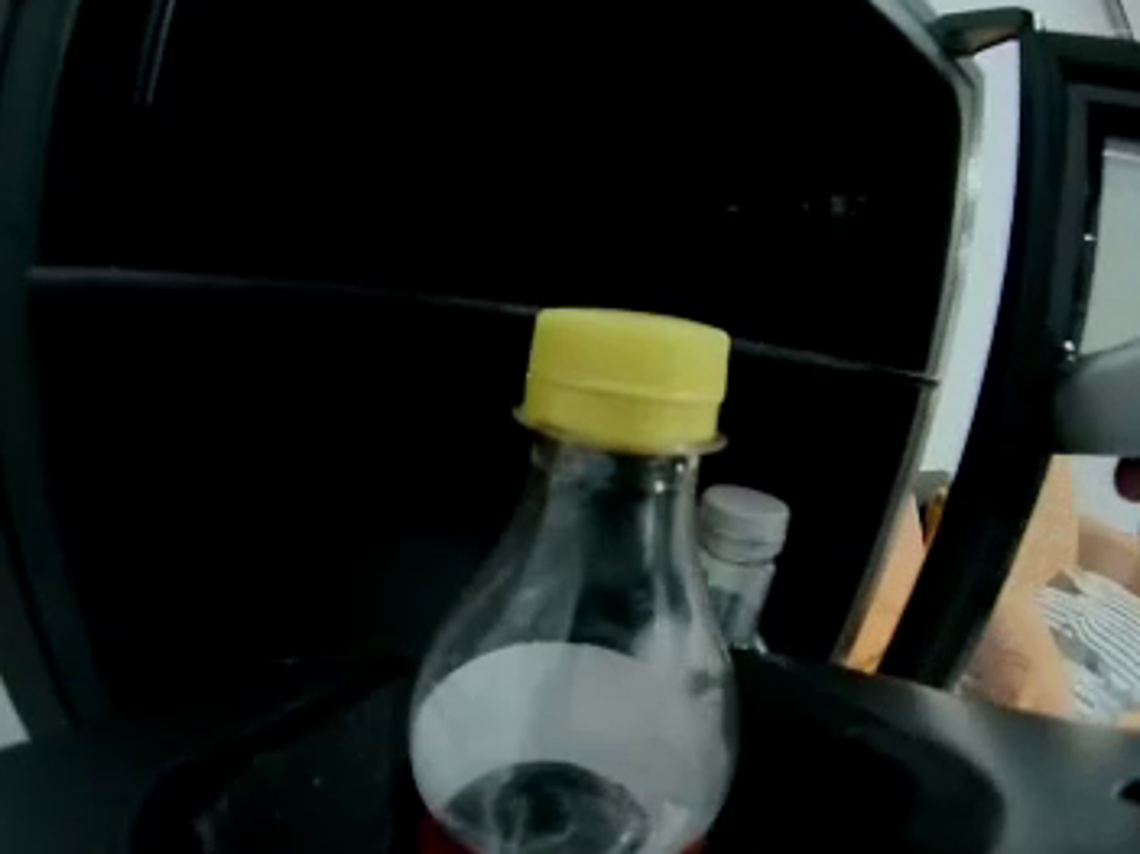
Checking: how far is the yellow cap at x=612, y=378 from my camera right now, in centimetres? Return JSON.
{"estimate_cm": 6.2}
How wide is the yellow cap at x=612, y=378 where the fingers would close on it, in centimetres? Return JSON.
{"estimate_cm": 1.8}
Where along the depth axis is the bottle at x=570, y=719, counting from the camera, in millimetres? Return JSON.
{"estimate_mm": 62}
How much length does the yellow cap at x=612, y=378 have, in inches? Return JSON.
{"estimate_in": 1.1}
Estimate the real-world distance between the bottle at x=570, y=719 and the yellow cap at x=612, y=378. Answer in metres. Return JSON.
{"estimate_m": 0.047}
